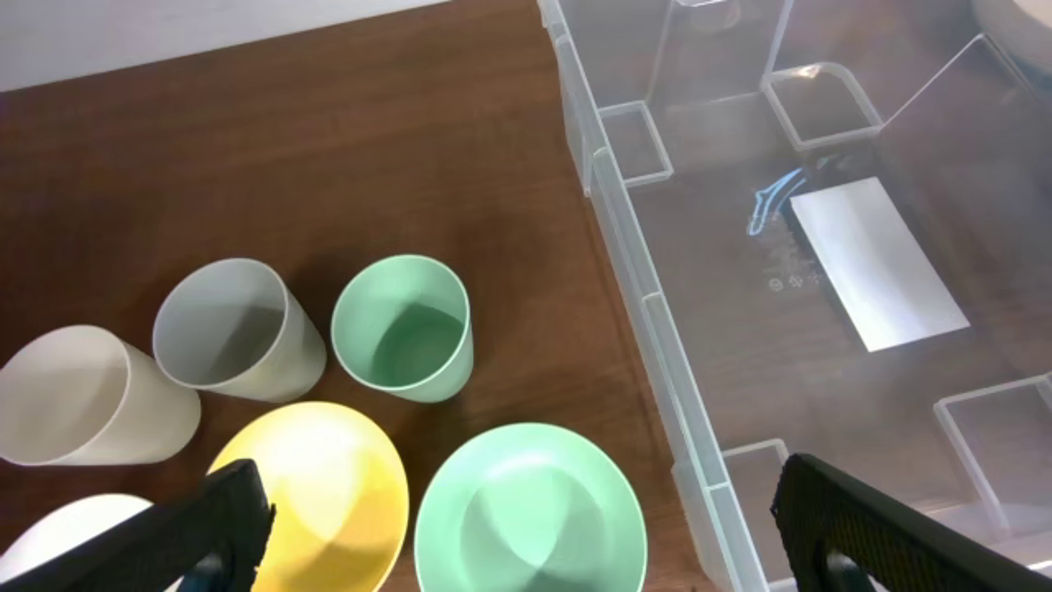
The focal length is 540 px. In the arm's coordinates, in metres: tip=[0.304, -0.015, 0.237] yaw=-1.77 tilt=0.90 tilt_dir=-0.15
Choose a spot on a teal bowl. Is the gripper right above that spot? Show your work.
Teal bowl: at (531, 527)
Spot straight below the gripper: (553, 528)
Offset right in the image ≈ -0.012 m
Offset up in the image ≈ 0.001 m
Image right, in the arm's axes = (cos(yaw), sin(yaw)) = (cos(-1.77), sin(-1.77)) = (-0.198, -0.980)
Image up, in the arm's axes = (-sin(yaw), cos(yaw)) = (0.980, -0.198)
Move = offset right * image right + offset up * image up = -0.012 * (-0.198, -0.980) + 0.001 * (0.980, -0.198) = (0.003, 0.012) m
New position = tip + move = (0.304, -0.015) + (0.003, 0.012) = (0.307, -0.003) m
Length of the move = sqrt(0.003^2 + 0.012^2) = 0.012 m
Lined up (within 0.02 m)? 0.012 < 0.02, so yes
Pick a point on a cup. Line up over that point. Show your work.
Cup: at (403, 346)
Spot straight below the gripper: (553, 528)
Offset right in the image ≈ -0.100 m
Offset up in the image ≈ 0.115 m
Image right, in the arm's axes = (cos(yaw), sin(yaw)) = (cos(-1.77), sin(-1.77)) = (-0.198, -0.980)
Image up, in the arm's axes = (-sin(yaw), cos(yaw)) = (0.980, -0.198)
Move = offset right * image right + offset up * image up = -0.100 * (-0.198, -0.980) + 0.115 * (0.980, -0.198) = (0.133, 0.075) m
New position = tip + move = (0.304, -0.015) + (0.133, 0.075) = (0.437, 0.060) m
Length of the move = sqrt(0.133^2 + 0.075^2) = 0.153 m
Lined up to begin with (within 0.02 m)? 0.153 >= 0.02, so no
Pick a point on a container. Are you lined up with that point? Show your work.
Container: at (750, 104)
Spot straight below the gripper: (553, 528)
Offset right in the image ≈ 0.168 m
Offset up in the image ≈ 0.320 m
Image right, in the arm's axes = (cos(yaw), sin(yaw)) = (cos(-1.77), sin(-1.77)) = (-0.198, -0.980)
Image up, in the arm's axes = (-sin(yaw), cos(yaw)) = (0.980, -0.198)
Move = offset right * image right + offset up * image up = 0.168 * (-0.198, -0.980) + 0.320 * (0.980, -0.198) = (0.280, -0.228) m
New position = tip + move = (0.304, -0.015) + (0.280, -0.228) = (0.584, -0.243) m
Length of the move = sqrt(0.280^2 + (-0.228)^2) = 0.361 m
Lined up (within 0.02 m)? 0.361 >= 0.02, so no
